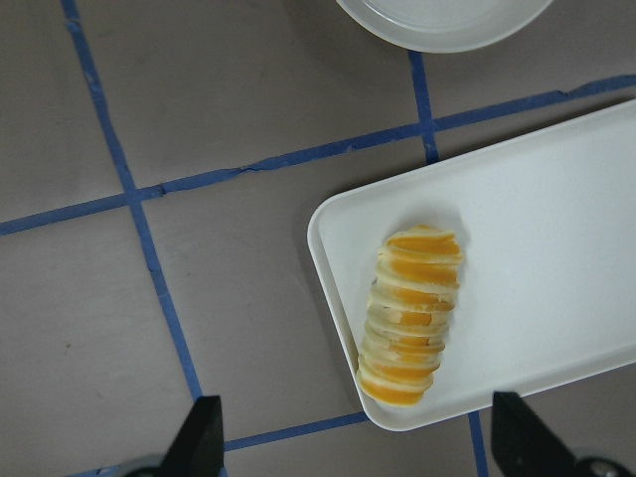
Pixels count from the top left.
Q1. Depth reading at the plate at pixel (x=538, y=206)? Round it.
A1. about 0.37 metres

Q2. how much to move the arm left or right and up or down so it lines up with the plate at pixel (x=538, y=206)
Round it.
A2. right 0.16 metres, up 0.06 metres

Q3. Measured only along the gripper's pointing direction, how far away from the fingertips is the bread at pixel (x=415, y=285)? Round it.
A3. about 0.19 metres

Q4. need to line up on the bread at pixel (x=415, y=285), how much each way
Round it.
A4. right 0.06 metres, up 0.00 metres

